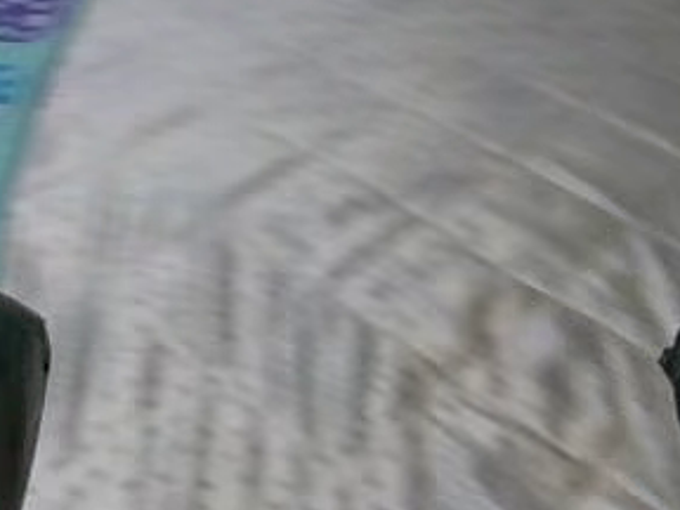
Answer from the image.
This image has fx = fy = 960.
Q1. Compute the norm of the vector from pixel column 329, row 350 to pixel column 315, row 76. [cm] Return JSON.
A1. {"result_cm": 29.2}

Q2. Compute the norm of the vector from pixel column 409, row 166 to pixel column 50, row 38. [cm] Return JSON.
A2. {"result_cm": 31.9}

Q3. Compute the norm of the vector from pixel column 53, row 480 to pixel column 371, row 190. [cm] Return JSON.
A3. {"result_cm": 30.5}

